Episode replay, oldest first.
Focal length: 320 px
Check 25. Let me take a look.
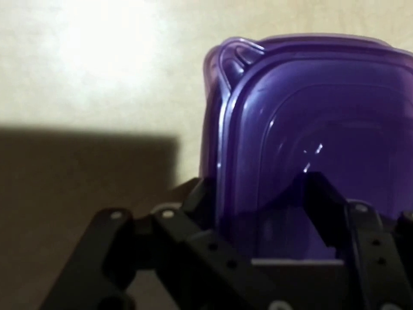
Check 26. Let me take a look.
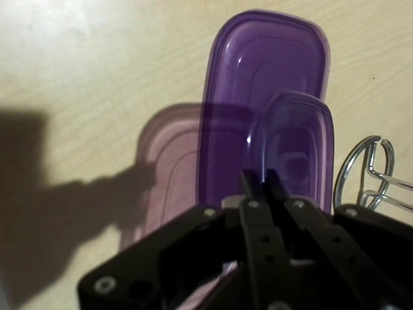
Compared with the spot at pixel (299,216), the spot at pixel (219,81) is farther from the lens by 6.3 inches.
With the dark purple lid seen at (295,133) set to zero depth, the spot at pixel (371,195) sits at 12.3 inches.
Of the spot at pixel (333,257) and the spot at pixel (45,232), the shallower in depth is the spot at pixel (333,257).
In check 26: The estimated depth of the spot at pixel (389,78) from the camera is 17.6 inches.
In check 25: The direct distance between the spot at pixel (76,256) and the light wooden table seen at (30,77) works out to 3.1 inches.
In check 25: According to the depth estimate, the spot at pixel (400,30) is 8.7 inches from the camera.
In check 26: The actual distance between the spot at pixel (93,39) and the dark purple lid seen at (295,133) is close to 5.9 inches.
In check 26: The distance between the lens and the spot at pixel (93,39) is 8.4 inches.
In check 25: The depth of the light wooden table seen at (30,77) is 5.0 inches.
